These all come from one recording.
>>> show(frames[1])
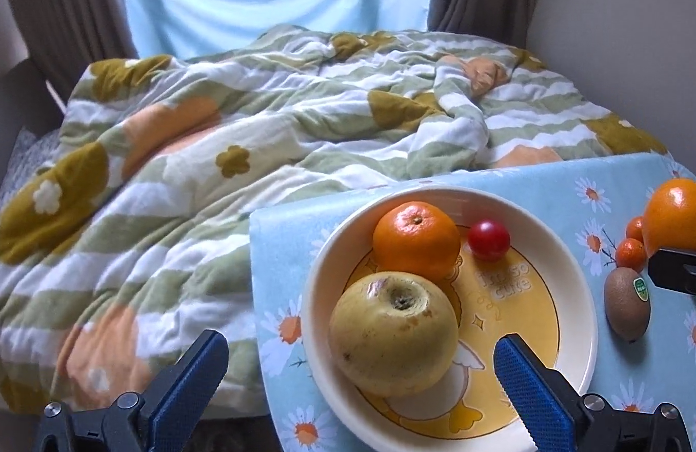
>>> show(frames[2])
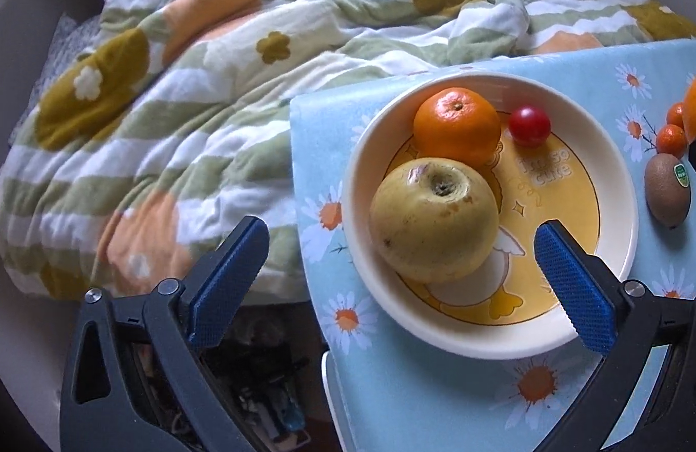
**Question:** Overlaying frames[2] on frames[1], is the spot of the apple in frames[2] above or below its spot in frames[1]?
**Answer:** Above.

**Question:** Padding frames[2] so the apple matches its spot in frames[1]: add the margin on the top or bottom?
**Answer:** Top.

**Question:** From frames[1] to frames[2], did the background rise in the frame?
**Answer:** Yes.

